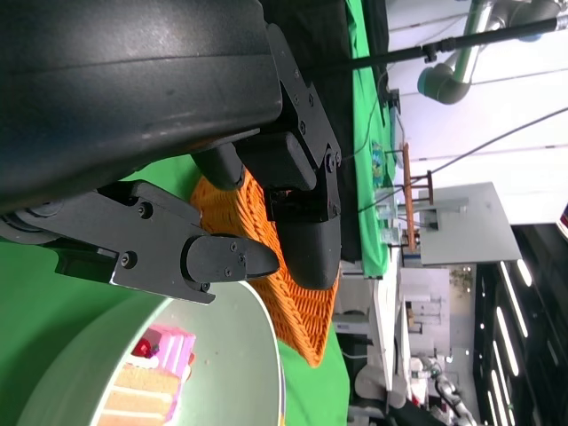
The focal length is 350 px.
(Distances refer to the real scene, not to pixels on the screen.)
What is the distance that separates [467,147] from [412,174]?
36.5cm

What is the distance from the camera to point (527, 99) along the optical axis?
1.924m

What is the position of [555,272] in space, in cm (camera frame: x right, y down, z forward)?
(384.1, 84.6, 496.9)

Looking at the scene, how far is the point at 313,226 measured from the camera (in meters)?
0.139

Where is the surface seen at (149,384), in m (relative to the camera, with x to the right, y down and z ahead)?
(-0.088, 0.106, 0.214)

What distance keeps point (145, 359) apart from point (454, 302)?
6.548 metres

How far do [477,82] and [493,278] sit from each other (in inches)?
186.08

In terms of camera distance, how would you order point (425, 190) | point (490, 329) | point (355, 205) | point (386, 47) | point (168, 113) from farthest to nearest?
1. point (490, 329)
2. point (425, 190)
3. point (386, 47)
4. point (355, 205)
5. point (168, 113)

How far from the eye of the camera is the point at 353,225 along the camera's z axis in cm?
107.9

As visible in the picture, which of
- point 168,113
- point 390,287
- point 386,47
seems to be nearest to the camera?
point 168,113

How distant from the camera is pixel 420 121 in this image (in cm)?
211.2

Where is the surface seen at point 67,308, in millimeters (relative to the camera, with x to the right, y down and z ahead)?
(-147, 62, 226)

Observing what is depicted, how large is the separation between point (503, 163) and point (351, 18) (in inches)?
67.25

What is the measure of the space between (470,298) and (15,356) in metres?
6.657

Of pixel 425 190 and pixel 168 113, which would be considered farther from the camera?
pixel 425 190

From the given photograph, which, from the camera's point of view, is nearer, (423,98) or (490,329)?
(423,98)

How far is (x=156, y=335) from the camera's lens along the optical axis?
0.238 m

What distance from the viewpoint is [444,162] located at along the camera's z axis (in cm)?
221.7

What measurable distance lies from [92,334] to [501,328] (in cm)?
650.7

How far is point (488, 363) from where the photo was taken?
5.493m

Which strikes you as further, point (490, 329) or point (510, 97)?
point (490, 329)

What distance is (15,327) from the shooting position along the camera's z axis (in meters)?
0.198

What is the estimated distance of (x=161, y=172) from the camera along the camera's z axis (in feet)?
1.046
